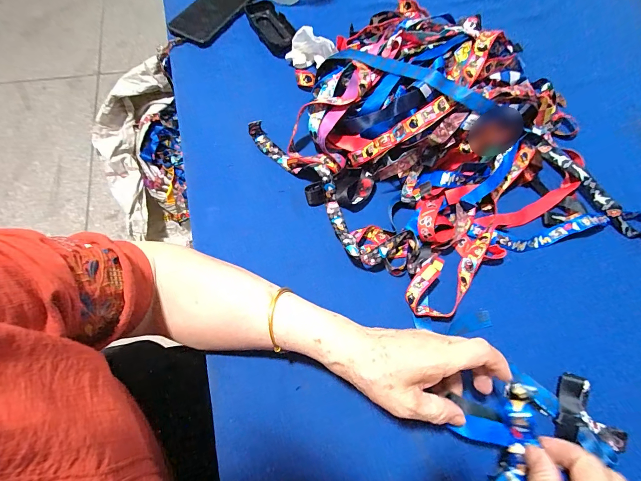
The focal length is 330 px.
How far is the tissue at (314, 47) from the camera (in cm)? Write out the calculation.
Edges: (299, 28), (334, 53)
Real span ≈ 6.9 cm
Span in pixels = √((334 - 299)² + (53 - 28)²) = 43 px
Depth = focal length × real span / span in pixels = 330 × 6.9 / 43 = 53.0 cm
